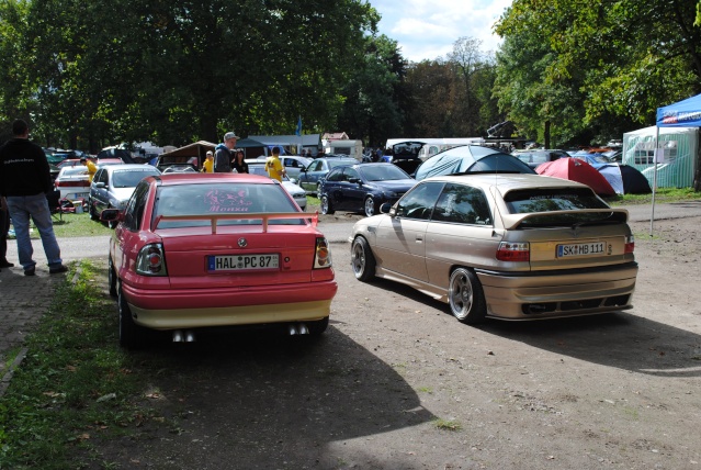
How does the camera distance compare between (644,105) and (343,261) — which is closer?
(343,261)

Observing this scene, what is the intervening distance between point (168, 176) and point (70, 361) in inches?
81.8

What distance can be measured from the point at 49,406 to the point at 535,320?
479 centimetres

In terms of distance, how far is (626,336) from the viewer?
707 cm

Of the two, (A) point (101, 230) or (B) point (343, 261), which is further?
(A) point (101, 230)

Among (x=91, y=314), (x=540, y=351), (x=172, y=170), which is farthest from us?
(x=172, y=170)

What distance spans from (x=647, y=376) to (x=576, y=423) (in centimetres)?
140

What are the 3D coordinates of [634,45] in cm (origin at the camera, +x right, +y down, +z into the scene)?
(1210, -806, 3000)

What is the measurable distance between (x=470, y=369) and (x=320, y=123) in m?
34.8

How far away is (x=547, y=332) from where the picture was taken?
729cm

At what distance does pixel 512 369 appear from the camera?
19.6 ft

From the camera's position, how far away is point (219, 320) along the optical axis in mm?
5625

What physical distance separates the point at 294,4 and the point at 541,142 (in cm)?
4028

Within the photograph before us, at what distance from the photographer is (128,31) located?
113ft

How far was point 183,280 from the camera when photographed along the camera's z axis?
5609 millimetres

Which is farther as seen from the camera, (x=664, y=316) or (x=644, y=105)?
(x=644, y=105)

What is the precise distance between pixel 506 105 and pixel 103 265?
206ft

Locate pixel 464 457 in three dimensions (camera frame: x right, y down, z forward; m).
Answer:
(0.68, 1.32, 4.17)

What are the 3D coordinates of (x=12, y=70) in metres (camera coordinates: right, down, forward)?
(-18.35, -8.91, 38.25)

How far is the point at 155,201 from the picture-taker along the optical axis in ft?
21.0

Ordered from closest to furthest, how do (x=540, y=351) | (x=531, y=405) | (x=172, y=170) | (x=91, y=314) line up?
(x=531, y=405)
(x=540, y=351)
(x=91, y=314)
(x=172, y=170)

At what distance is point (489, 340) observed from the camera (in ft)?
22.7

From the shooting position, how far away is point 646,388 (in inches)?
215
